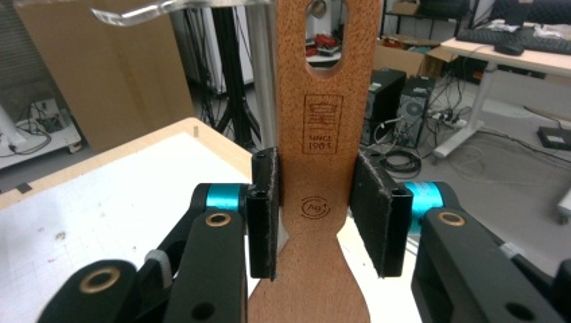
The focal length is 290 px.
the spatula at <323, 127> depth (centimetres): 9
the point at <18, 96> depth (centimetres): 219
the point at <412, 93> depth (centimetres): 165
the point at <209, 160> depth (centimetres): 70
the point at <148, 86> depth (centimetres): 200
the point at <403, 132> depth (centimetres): 174
